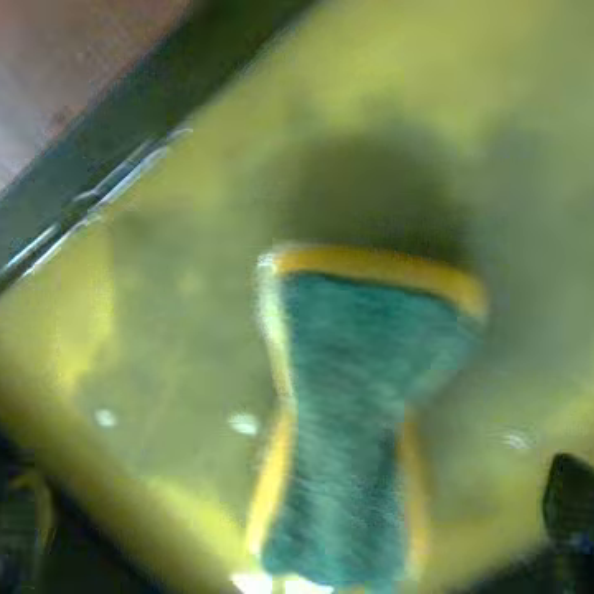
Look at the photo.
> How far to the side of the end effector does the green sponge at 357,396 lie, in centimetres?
Best guess: 1.5 cm to the right.
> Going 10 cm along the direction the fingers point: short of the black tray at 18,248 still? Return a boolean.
false
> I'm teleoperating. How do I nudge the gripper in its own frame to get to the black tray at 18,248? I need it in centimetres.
Measured from the fingertips in gripper coordinates, the black tray at 18,248 lies 7.6 cm to the left, 2.0 cm up and 6.6 cm forward.
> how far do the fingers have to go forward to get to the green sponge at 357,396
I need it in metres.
I'd say 0.039 m.
